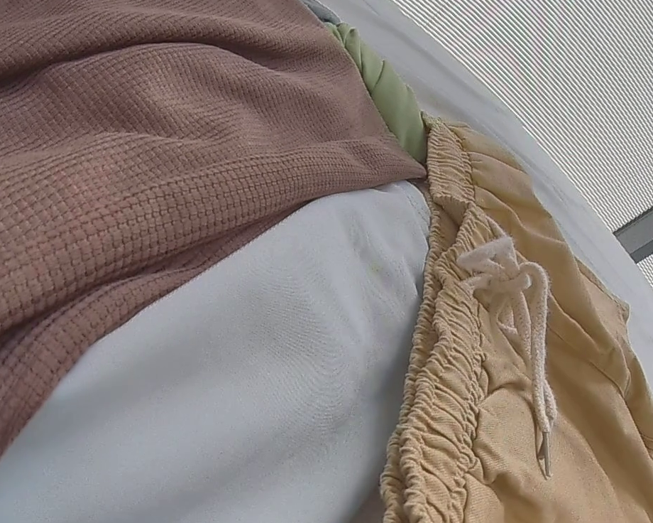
How far off is the point at (401, 221) from whoever took this picture? Answer in mm.
171
How far away from the viewer does the point at (153, 67) sit? Answer in mm.
128
How much distance lies between the point at (153, 67) and the point at (401, 221), point to point? Answer in mm.
117
What's the distance between the point at (97, 352) and the point at (483, 367)? Answer in mm.
125
What's the distance to the point at (201, 65) from the camera position? Answer in mm.
141
